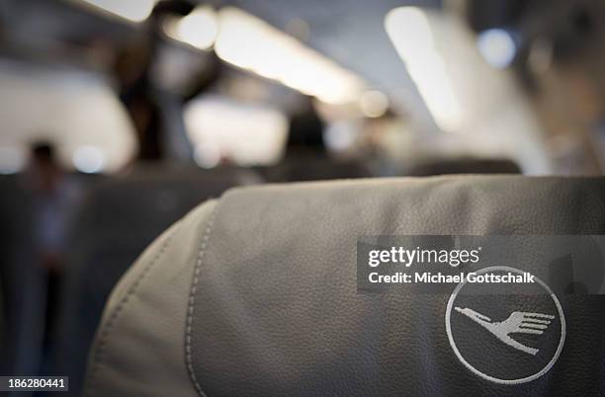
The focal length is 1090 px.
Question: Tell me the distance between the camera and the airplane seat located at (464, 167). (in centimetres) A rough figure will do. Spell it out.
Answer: four hundred thirteen centimetres

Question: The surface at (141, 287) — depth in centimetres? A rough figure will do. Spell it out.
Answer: two hundred twenty-eight centimetres

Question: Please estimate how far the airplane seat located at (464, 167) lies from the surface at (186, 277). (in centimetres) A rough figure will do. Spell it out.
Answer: two hundred eight centimetres

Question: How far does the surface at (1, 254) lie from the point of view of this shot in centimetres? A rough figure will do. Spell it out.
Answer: three hundred sixty-three centimetres

